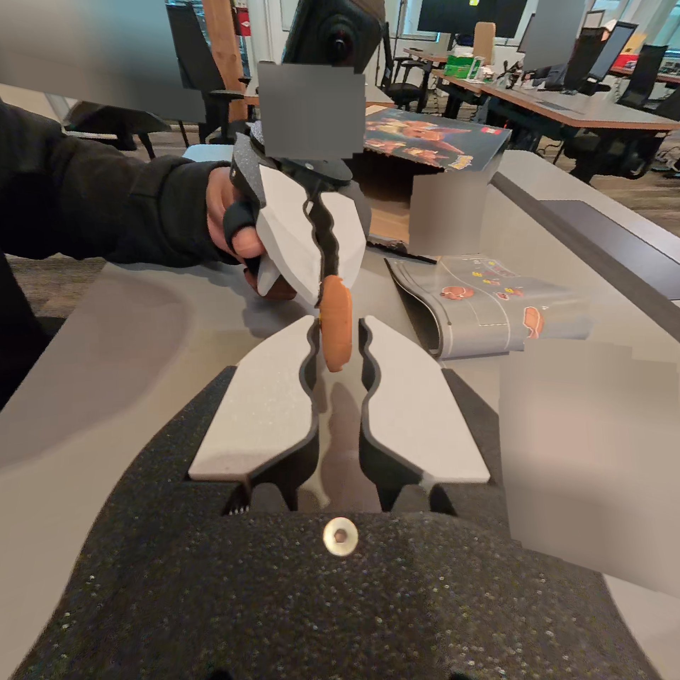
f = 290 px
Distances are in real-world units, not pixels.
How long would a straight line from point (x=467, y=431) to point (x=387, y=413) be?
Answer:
My estimate is 2.1 cm.
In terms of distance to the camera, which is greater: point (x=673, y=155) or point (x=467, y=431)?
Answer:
I think point (x=673, y=155).
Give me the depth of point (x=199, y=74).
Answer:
Looks like 163.1 cm.
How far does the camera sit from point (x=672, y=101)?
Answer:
It's 195.9 cm away.
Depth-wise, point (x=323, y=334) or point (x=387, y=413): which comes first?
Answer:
Point (x=387, y=413), it seems.
